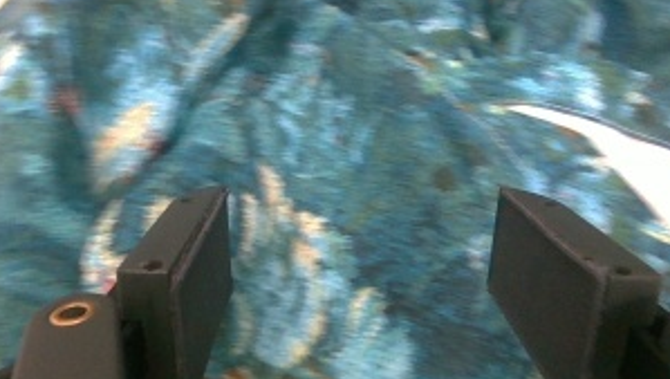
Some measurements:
Prompt: Order the surface at (585, 348) and the surface at (532, 196) by distance to the camera: which is closest?
Response: The surface at (585, 348) is nearer.

Prompt: From the camera, how far is the surface at (550, 294)? Give it in inches.
Response: Maybe 3.2 inches.

Prompt: Compared with the surface at (113, 180), is the surface at (592, 135) farther from the camera? (Y/N)
Response: Y

Prompt: How far away from the viewer does the surface at (583, 357) sit? Give it in inches.
Response: 2.9 inches.

Prompt: please estimate depth for the surface at (117, 142)
Give it in inches.
Response: Somewhere near 5.6 inches.

Prompt: What distance is there between the surface at (583, 357) and the surface at (592, 135)? Give it in inches.
Response: approx 4.2 inches

Prompt: Roughly how far is the surface at (585, 348) from the surface at (550, 294) in the actual scene? Give it in inches.
Response: Roughly 0.4 inches in a straight line.

